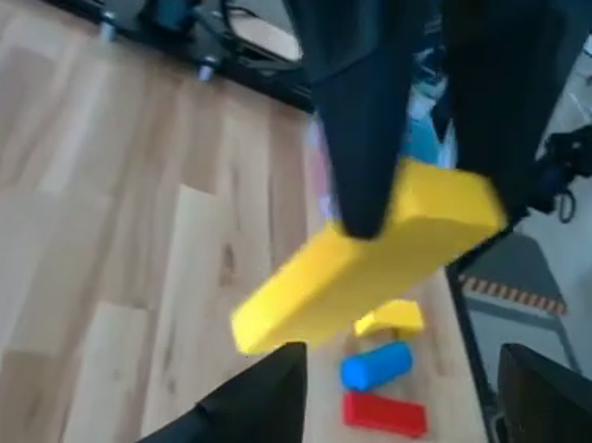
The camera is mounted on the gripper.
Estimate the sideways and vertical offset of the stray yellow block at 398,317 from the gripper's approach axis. right: 2.0 centimetres, then down: 14.2 centimetres
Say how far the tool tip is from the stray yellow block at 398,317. 37.5 centimetres
